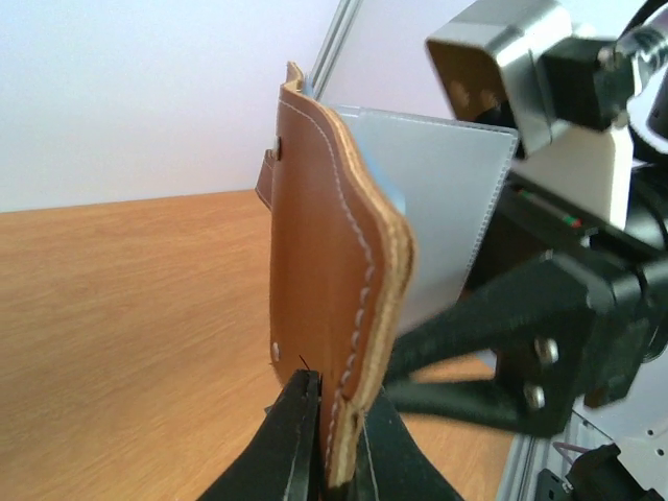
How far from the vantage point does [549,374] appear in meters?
0.124

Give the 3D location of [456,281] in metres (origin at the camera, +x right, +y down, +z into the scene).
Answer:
(0.048, 0.013, 0.156)

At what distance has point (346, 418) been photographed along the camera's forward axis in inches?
2.74

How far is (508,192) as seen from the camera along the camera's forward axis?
15.9cm

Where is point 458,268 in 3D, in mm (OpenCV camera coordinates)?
(48, 8, 153)

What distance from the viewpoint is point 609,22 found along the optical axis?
1.929 feet

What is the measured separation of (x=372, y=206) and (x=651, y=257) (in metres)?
0.101

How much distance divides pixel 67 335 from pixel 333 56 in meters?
0.701

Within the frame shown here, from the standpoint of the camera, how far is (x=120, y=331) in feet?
1.542

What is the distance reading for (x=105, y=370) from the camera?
42.3cm

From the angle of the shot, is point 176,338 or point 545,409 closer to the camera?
point 545,409

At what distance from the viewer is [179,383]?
448mm

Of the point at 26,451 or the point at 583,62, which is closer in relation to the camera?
the point at 583,62

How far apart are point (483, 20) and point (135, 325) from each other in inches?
19.14

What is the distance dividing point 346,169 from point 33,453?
40.6cm

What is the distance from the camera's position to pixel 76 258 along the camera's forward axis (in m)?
0.533
